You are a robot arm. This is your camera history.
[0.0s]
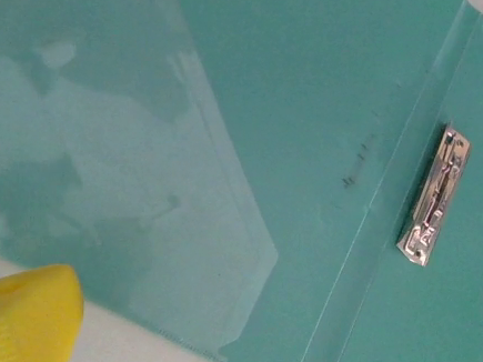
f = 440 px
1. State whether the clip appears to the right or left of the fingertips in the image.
right
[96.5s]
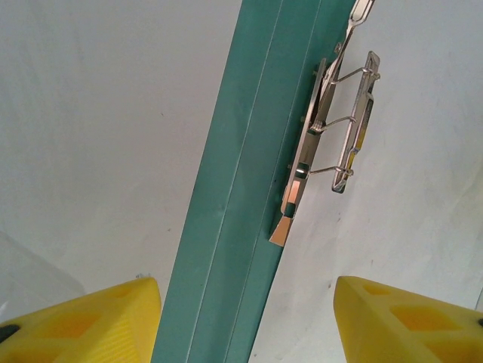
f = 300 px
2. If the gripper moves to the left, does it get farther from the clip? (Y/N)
Y
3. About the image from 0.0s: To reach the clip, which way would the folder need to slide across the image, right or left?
right
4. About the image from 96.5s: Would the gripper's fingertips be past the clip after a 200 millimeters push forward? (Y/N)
Y
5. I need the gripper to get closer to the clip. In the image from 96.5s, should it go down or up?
up
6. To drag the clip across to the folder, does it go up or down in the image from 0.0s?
up
